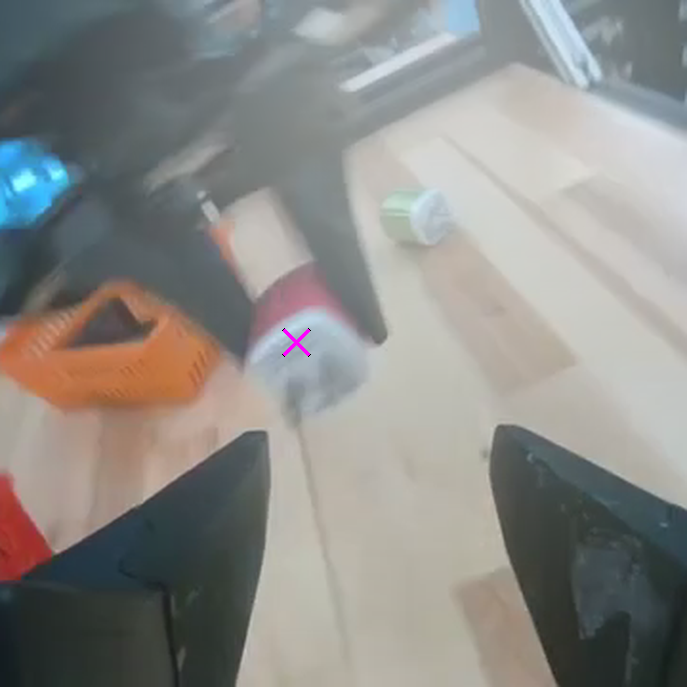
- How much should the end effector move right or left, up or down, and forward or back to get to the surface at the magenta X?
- 1.9 cm to the left, then 0.1 cm up, then 5.7 cm forward
